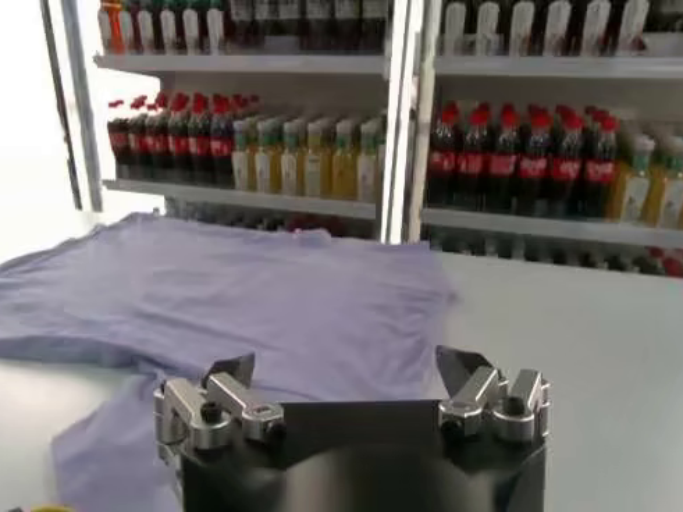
point (434, 379)–point (330, 290) distance (m) ... 0.15
point (194, 368)–point (324, 308) distance (m) ... 0.13
point (15, 125)–point (630, 91) distance (m) ... 2.67
farther from viewpoint point (330, 290) vs point (17, 242) ... point (17, 242)
